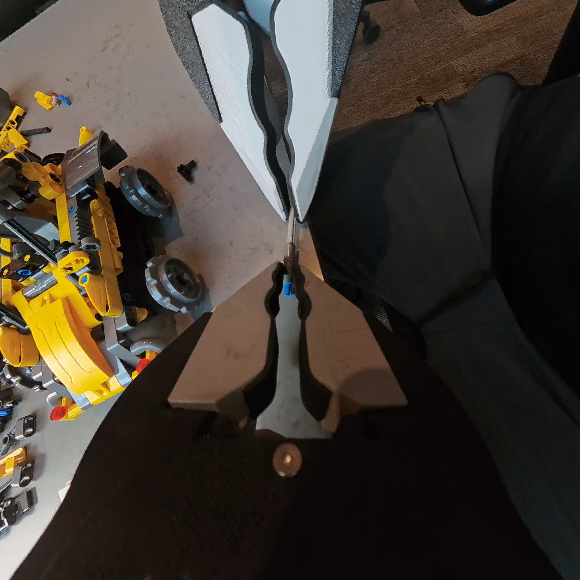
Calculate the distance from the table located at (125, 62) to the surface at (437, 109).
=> 33.5 cm
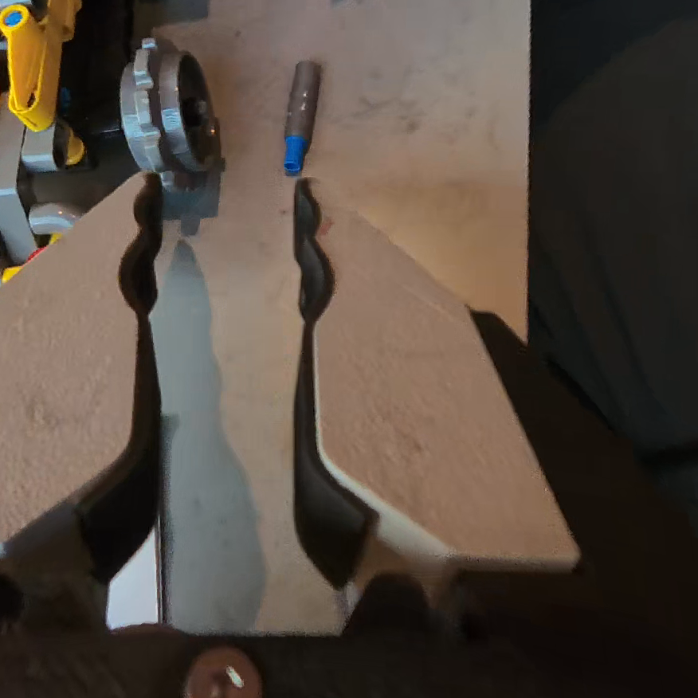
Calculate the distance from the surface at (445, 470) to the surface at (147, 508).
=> 3.4 cm
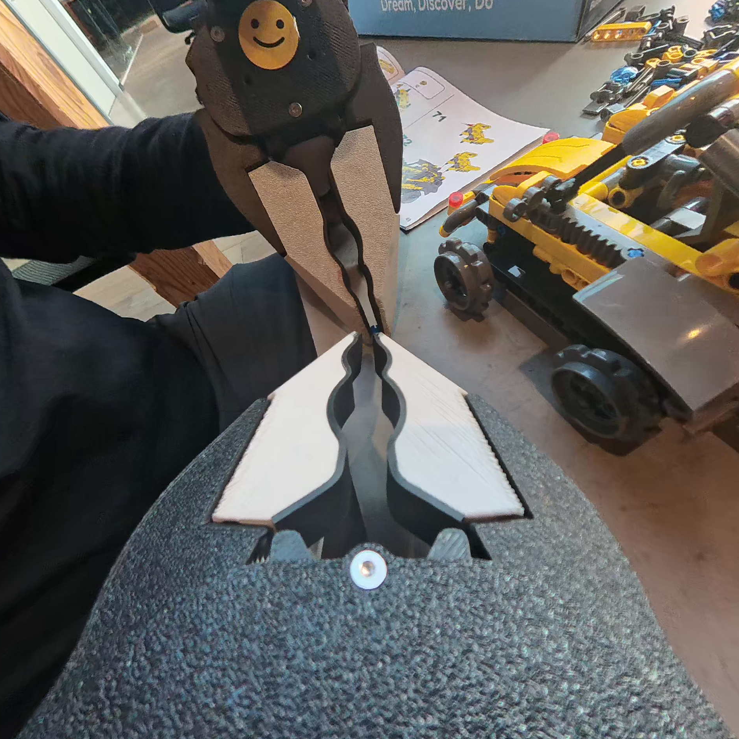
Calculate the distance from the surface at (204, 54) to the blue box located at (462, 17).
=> 32.5 cm
